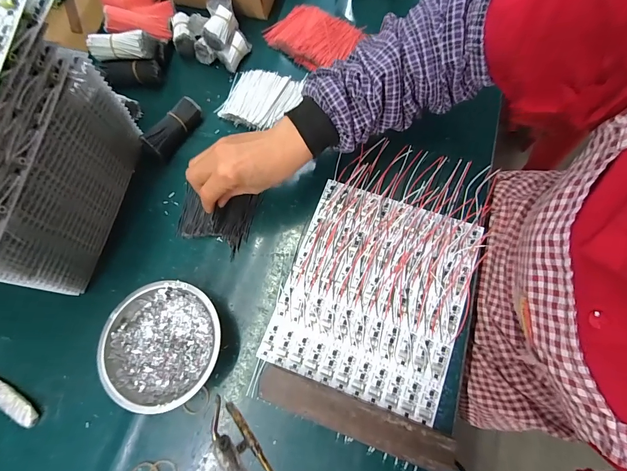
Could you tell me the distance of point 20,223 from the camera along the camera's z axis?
303mm

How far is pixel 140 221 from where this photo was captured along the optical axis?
430 millimetres

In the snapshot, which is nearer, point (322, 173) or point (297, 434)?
point (297, 434)

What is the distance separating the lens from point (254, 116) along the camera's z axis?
0.44 meters

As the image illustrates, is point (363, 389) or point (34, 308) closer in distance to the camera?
point (363, 389)

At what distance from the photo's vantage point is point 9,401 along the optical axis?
0.35 m

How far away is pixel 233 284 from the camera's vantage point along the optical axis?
0.39 meters

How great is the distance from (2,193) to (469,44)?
44.0 centimetres

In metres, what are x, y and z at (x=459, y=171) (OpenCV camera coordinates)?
(0.184, -0.081, 0.407)

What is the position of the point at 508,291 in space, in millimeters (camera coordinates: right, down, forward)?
(253, 73, 419)

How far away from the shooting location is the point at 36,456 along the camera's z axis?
1.119ft

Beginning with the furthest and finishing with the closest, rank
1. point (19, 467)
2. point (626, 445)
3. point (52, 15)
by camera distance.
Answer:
1. point (52, 15)
2. point (19, 467)
3. point (626, 445)

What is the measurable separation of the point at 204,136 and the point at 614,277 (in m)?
0.47

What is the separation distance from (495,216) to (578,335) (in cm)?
26.8

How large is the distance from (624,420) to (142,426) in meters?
0.42

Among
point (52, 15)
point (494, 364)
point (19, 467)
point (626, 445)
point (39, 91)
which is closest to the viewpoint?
point (626, 445)

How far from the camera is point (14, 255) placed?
30.4cm

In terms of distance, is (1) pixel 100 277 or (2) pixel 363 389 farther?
(1) pixel 100 277

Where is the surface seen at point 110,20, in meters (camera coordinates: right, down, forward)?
(-0.297, -0.315, 0.470)

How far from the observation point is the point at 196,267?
398 millimetres

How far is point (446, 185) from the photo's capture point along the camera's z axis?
0.40m

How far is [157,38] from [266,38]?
0.542 ft

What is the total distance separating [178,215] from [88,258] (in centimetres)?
11.5
